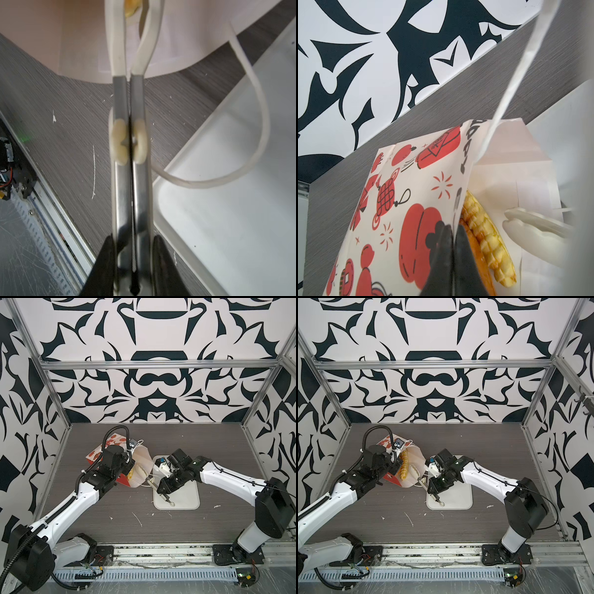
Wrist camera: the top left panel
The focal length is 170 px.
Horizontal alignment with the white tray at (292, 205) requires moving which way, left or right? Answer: right
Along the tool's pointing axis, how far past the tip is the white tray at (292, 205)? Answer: 4.2 centimetres
